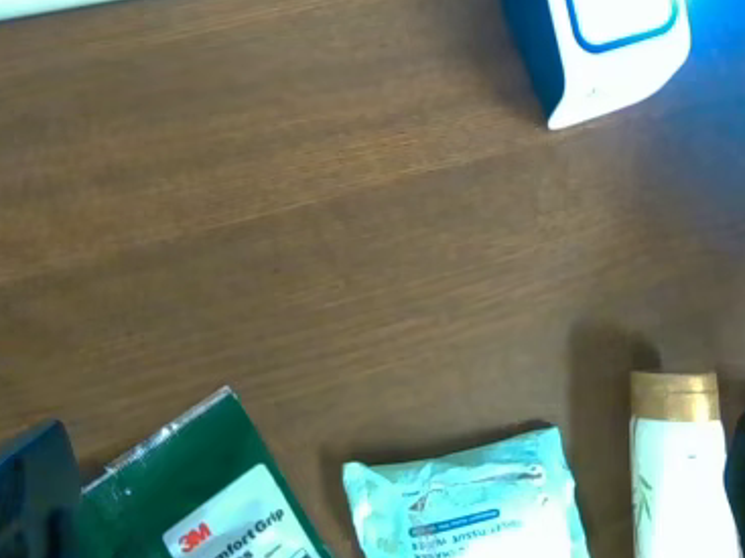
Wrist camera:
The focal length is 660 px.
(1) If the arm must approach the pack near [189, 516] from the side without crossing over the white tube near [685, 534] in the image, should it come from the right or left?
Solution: left
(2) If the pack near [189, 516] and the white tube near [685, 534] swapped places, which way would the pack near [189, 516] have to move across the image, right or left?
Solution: right
